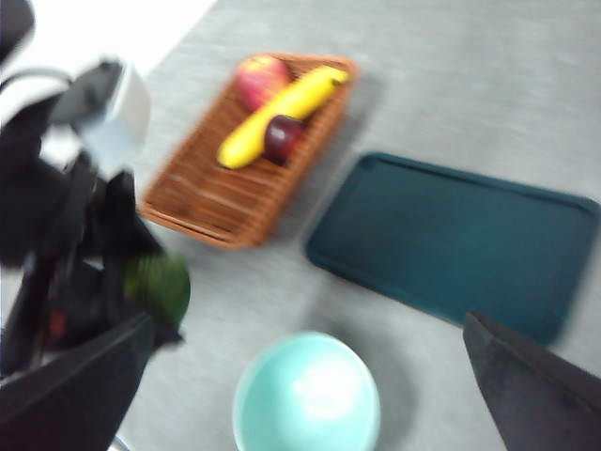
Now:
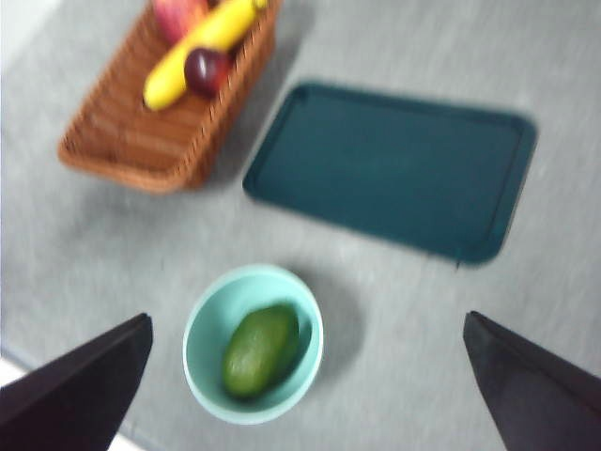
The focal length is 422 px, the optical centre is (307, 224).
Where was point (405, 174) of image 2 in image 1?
[468, 251]
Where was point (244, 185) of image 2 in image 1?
[304, 247]
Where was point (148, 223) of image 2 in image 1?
[212, 274]
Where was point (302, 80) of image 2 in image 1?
[371, 150]
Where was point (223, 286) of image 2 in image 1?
[276, 351]
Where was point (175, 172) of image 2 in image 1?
[242, 230]
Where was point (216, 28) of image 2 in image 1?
[295, 99]
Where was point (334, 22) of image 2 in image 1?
[405, 97]
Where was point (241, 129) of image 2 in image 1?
[307, 192]
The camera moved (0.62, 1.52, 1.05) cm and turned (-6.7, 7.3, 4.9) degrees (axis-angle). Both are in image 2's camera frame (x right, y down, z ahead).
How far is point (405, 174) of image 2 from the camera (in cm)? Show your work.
Match in image 1: (468, 251)
Lens distortion: small
Without the rotation = (468, 251) rotated by (6.7, -7.3, -4.9) degrees = (409, 190)
Disparity in y = 190 − 174 = 16 px
Pixels from centre = 190 − 224 = -34 px
Depth = (focal length × move down − pixels from centre × move ahead) ÷ disparity = (422 × 1.52 − (-34) × 1.05) ÷ 16 = (641.44 − (-35.7)) ÷ 16 = 677.14 ÷ 16 = 42.3 cm
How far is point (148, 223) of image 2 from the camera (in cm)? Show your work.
Match in image 1: (212, 274)
Lens distortion: small
Without the rotation = (212, 274) rotated by (6.7, -7.3, -4.9) degrees = (157, 236)
Disparity in y = 236 − 223 = 13 px
Pixels from centre = 236 − 224 = 12 px
Depth = (focal length × move down − pixels from centre × move ahead) ÷ disparity = (422 × 1.52 − 12 × 1.05) ÷ 13 = (641.44 − 12.6) ÷ 13 = 628.84 ÷ 13 = 48.4 cm
